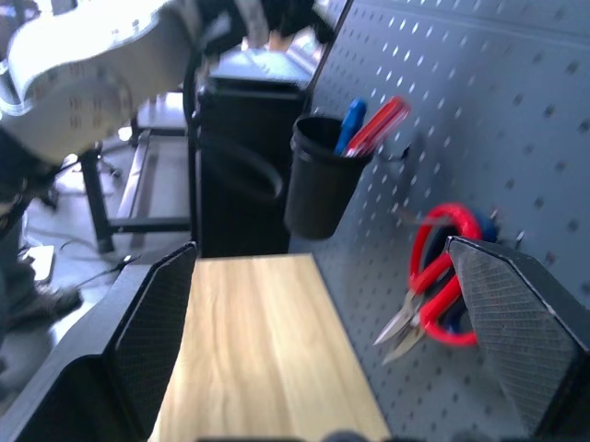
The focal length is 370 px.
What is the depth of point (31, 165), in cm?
25.2
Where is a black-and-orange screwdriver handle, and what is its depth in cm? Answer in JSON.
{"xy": [464, 220], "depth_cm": 23.9}
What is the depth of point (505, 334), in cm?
7.9
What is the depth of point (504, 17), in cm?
23.7
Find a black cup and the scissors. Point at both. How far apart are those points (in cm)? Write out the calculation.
Black cup: at (324, 177), depth ≈ 33.9 cm
Scissors: at (430, 312), depth ≈ 24.7 cm
Offset across the image ≈ 12.1 cm
Depth offset = 33.9 - 24.7 = 9.2 cm
Straight-line distance = √(offset across the image² + depth offset²) = √(12.1² + 9.2²) = 15.2 cm
